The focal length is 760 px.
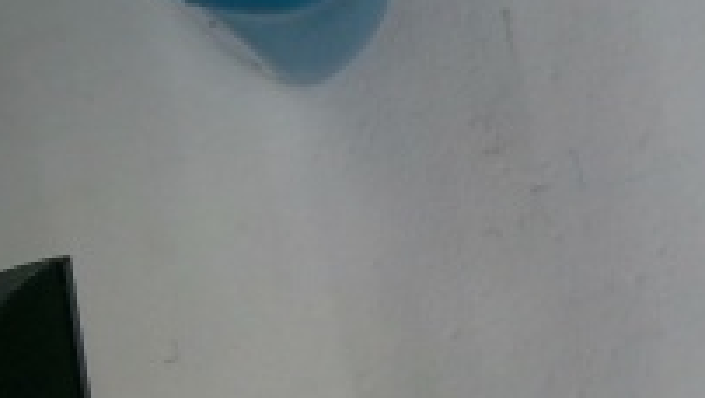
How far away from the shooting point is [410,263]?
255mm

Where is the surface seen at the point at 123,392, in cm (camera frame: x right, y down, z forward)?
(-7.7, 6.5, 25.2)

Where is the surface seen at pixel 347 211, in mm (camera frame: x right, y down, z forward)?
(-2, 4, 252)

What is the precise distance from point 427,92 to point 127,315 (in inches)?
4.87

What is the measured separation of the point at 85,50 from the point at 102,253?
0.213 feet

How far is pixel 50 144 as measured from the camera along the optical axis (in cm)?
24.4

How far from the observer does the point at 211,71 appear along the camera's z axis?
245 millimetres

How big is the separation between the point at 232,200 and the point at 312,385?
0.07 meters

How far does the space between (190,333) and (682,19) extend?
7.66 inches

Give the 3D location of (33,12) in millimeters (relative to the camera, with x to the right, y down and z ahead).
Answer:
(-100, -58, 240)

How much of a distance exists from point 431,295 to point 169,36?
120mm

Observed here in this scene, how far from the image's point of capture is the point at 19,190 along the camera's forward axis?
0.24 m

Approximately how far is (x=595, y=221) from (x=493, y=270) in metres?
0.04

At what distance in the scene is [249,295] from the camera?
25.2cm

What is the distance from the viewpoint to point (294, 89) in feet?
0.81

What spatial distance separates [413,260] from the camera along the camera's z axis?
0.26m

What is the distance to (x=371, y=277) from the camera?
254 mm

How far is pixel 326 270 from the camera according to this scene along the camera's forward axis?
0.25 meters
